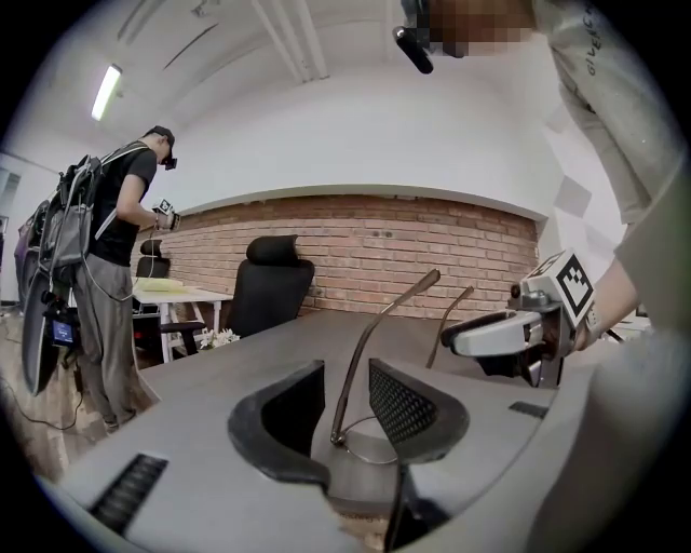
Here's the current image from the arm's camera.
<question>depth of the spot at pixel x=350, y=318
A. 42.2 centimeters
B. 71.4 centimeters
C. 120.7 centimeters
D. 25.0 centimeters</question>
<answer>B</answer>
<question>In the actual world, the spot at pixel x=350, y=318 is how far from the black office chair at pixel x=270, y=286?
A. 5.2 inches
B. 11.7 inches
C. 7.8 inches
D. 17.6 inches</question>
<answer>D</answer>
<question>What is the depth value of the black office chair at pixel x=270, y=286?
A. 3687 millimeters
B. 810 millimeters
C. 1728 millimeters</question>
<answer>B</answer>
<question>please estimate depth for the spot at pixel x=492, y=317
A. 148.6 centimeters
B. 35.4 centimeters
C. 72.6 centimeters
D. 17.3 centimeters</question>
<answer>D</answer>
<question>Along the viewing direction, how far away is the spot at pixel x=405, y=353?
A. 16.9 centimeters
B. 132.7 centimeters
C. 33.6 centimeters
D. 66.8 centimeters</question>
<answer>C</answer>
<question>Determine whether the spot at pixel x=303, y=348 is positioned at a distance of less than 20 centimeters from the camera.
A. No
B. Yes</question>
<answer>A</answer>
